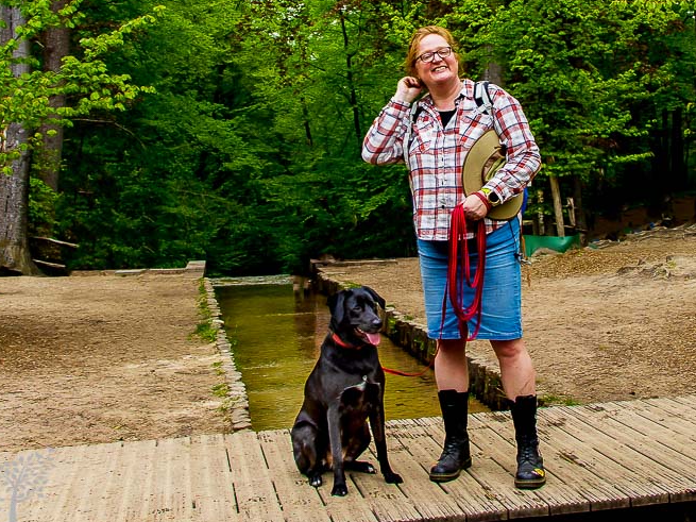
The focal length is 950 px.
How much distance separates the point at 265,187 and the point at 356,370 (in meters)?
24.3

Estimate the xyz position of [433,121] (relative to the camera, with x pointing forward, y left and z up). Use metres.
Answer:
(4.22, -0.38, 0.62)

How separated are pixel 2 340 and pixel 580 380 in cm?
605

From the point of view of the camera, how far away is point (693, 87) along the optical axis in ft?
85.2

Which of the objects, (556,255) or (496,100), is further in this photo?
(556,255)

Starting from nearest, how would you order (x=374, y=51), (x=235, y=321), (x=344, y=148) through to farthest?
(x=235, y=321)
(x=374, y=51)
(x=344, y=148)

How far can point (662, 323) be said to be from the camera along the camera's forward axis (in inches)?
391

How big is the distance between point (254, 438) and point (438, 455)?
1.05 meters

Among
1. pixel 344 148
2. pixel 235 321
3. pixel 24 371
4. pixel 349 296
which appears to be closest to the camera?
pixel 349 296

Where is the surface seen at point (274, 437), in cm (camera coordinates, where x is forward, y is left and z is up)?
(520, 40, -96)

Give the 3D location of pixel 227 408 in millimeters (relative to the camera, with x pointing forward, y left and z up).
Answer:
(6594, 835, -1027)

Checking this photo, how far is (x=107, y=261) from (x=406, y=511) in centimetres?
2113

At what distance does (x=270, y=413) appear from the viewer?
7.57 m

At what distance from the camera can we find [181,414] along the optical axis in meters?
6.57

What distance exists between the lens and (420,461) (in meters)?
4.63

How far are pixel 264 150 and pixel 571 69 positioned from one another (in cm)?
1250

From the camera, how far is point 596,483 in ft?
13.8

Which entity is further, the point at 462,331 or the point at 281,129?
the point at 281,129

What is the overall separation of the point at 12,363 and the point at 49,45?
40.2 feet

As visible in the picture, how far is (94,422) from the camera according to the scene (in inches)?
253

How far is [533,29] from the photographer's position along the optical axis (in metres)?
17.1

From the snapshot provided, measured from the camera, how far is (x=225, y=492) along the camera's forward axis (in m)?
4.22

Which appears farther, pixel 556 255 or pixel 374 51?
pixel 374 51
